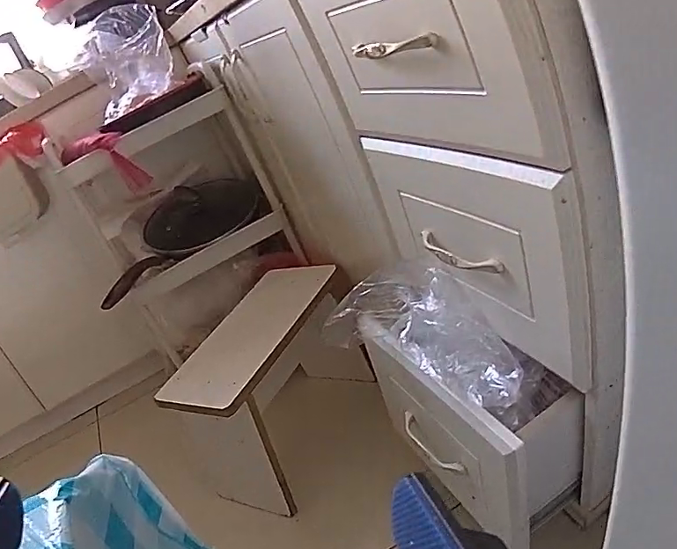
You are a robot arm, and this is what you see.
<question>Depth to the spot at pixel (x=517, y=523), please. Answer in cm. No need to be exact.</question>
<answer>It's roughly 53 cm from the lens.</answer>
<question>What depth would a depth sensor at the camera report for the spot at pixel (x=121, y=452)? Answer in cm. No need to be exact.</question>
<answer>About 113 cm from the camera.</answer>
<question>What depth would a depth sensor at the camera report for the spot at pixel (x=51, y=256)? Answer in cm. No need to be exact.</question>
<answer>It's roughly 115 cm from the lens.</answer>
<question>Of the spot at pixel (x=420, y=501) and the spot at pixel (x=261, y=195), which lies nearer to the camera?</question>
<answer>The spot at pixel (x=420, y=501), it seems.</answer>
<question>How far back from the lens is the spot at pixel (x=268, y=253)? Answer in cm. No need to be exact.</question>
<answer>The camera is 113 cm from the spot at pixel (x=268, y=253).</answer>
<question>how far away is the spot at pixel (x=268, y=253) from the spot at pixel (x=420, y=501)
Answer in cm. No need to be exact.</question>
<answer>105 cm</answer>
